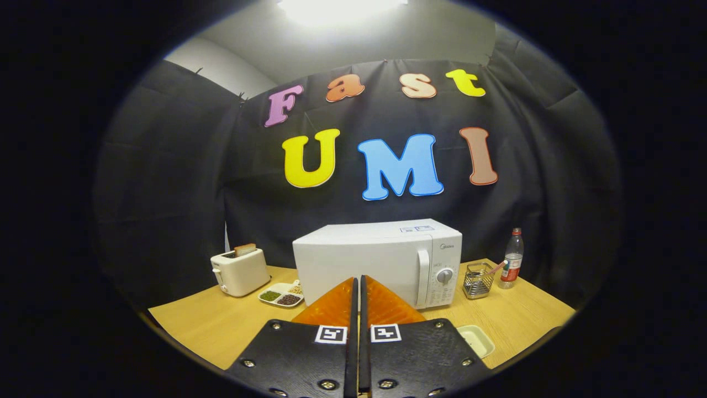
### the depth at the white microwave? Use a full sentence.
In camera coordinates, the white microwave has a depth of 376 millimetres.

### What's the distance to the surface at <330, 236> from the camera position? Use a full sentence.
Looking through the camera, the surface at <330, 236> is about 446 millimetres away.

